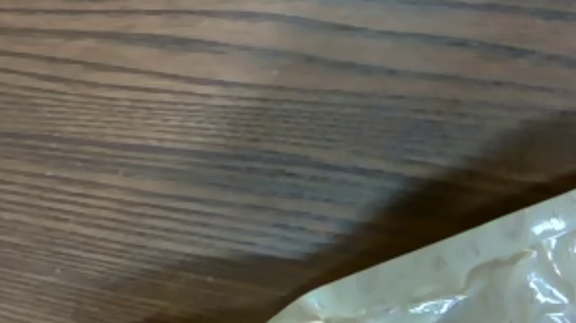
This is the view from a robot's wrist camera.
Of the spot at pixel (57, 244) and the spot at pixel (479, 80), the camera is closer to the spot at pixel (479, 80).
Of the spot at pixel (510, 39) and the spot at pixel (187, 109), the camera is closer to the spot at pixel (510, 39).
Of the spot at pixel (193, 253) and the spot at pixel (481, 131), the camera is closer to the spot at pixel (481, 131).
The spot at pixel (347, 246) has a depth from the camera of 7.5 in.
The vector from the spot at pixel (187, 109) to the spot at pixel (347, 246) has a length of 2.5 in.
